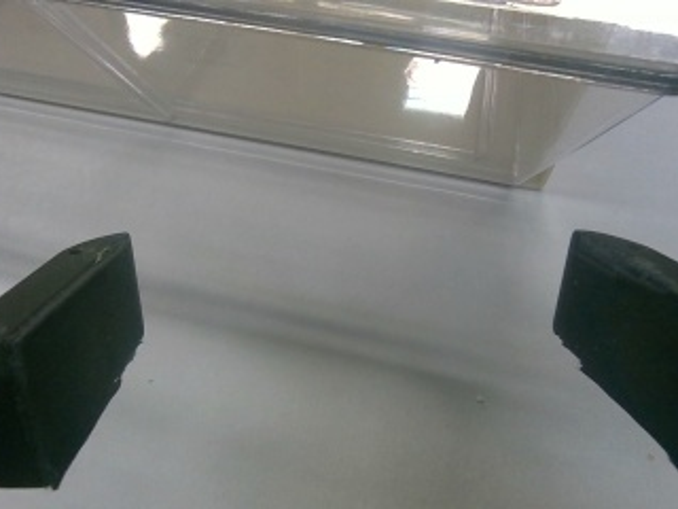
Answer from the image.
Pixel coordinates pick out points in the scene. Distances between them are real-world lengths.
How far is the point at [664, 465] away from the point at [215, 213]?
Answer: around 15.1 cm
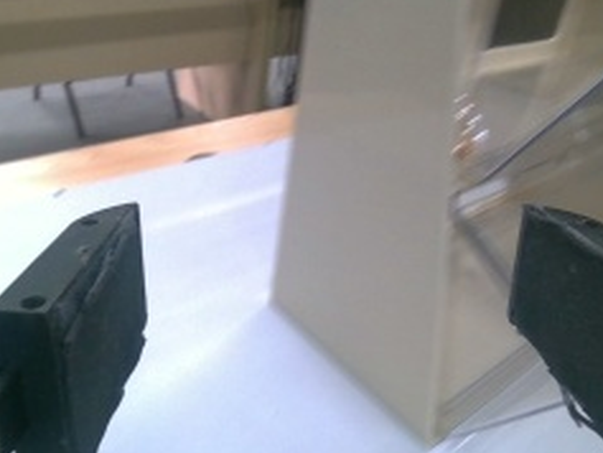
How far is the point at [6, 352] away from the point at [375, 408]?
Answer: around 24.6 cm
